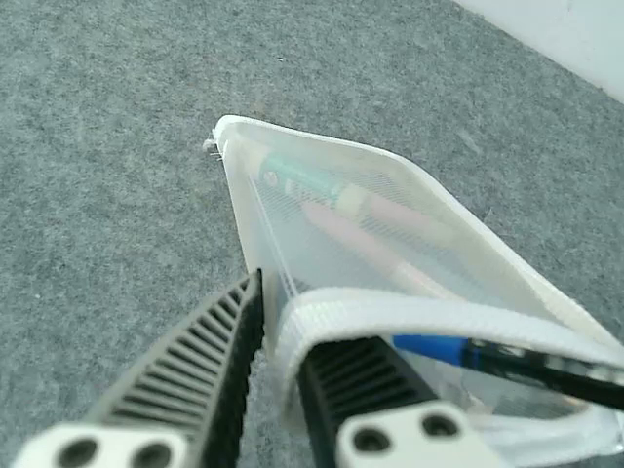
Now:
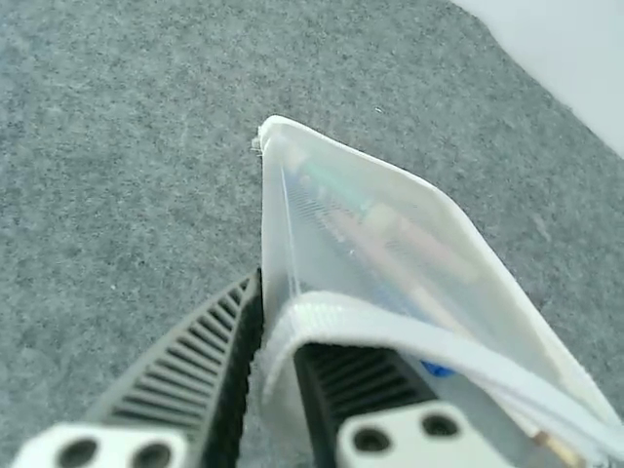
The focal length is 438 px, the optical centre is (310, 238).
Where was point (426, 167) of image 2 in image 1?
[341, 107]
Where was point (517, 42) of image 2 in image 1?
out of view
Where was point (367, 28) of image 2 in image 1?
out of view
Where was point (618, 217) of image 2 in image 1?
[546, 114]
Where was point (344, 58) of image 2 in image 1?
[235, 13]
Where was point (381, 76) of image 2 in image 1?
[278, 24]
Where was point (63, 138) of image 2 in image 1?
out of view
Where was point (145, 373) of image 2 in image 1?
on the gripper
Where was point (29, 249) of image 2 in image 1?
out of view
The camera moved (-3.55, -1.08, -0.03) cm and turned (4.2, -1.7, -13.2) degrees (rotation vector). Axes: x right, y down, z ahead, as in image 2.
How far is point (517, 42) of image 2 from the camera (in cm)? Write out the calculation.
Match in image 1: out of view, so can't triangulate
Depth ≈ 41.8 cm
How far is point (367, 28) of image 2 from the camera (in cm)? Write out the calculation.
Match in image 1: out of view, so can't triangulate
Depth ≈ 38.3 cm
